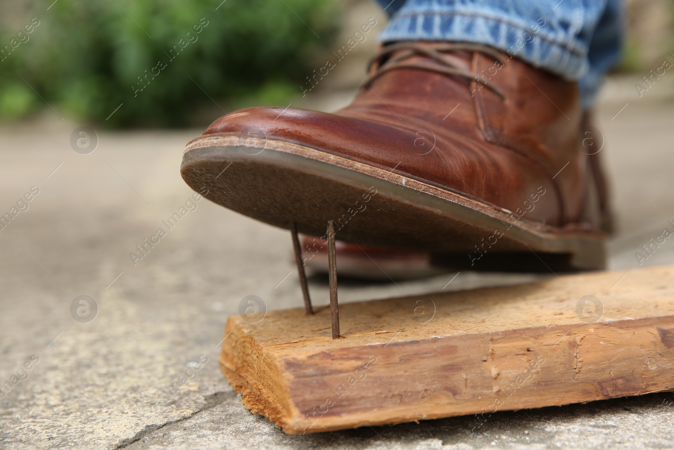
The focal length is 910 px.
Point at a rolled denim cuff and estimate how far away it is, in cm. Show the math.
Pixel: (493, 33)
Edge pixels: (394, 15), (586, 54)
Span in pixels = √((586 - 394)² + (54 - 15)²) = 196 px
Real span ≈ 14.0 cm
Depth = focal length × real span / span in pixels = 910 × 14.0 / 196 = 65.0 cm
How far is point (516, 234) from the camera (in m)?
0.602
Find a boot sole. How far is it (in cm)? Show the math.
Pixel: (373, 206)
Edge pixels: (184, 158), (602, 260)
Span in pixels = √((602 - 184)² + (260 - 158)²) = 430 px
Real span ≈ 25.6 cm
Depth = focal length × real span / span in pixels = 910 × 25.6 / 430 = 54.2 cm
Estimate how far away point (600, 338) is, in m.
0.533
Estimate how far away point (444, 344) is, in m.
0.516
